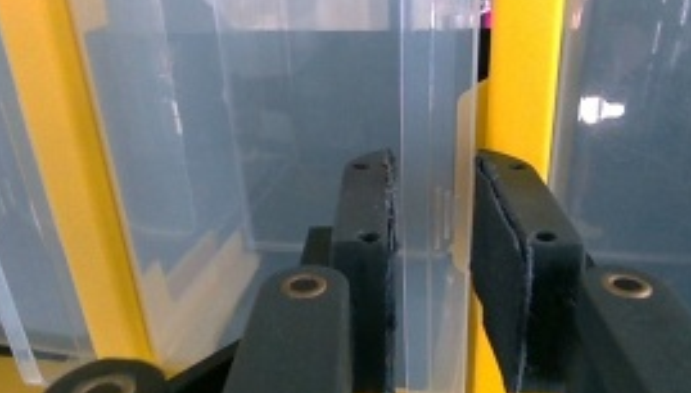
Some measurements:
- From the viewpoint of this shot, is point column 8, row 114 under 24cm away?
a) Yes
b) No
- a
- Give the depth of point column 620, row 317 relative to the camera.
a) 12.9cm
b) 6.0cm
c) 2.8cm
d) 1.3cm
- b
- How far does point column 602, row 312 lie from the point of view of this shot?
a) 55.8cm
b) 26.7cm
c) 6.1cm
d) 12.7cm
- c
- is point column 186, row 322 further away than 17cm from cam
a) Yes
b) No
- b
